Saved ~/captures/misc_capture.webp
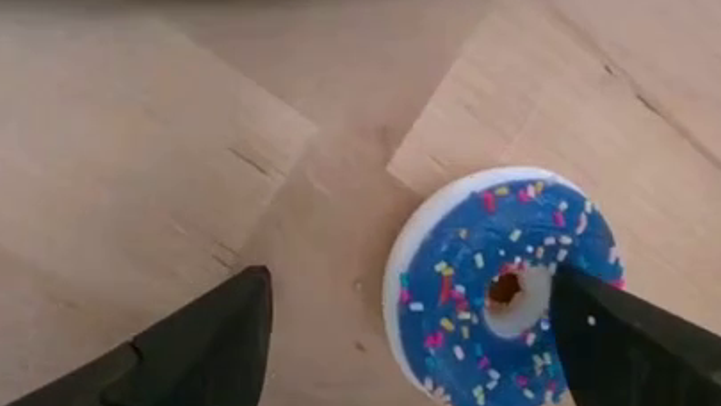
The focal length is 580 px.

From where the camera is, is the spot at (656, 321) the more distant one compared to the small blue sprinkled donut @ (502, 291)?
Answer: No
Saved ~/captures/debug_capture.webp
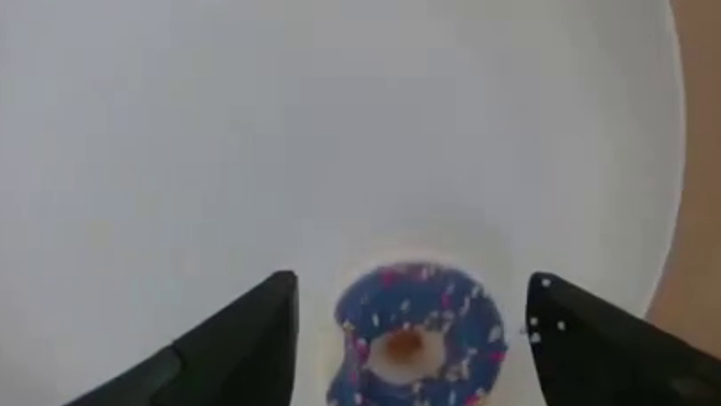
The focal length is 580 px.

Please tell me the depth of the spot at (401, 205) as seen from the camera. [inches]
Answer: 5 inches
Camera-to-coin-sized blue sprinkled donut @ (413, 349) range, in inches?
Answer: 6 inches
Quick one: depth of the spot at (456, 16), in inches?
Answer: 5 inches
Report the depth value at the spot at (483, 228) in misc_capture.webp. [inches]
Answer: 4 inches
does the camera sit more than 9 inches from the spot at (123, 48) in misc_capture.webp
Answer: No
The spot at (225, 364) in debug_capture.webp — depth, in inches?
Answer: 3 inches
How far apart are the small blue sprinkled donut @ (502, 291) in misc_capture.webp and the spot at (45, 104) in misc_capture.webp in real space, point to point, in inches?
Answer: 3 inches
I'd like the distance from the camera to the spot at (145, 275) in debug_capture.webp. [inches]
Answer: 5 inches
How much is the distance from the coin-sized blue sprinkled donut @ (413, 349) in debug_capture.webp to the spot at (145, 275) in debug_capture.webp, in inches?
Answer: 3 inches
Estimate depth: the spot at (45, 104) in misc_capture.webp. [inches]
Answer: 4 inches
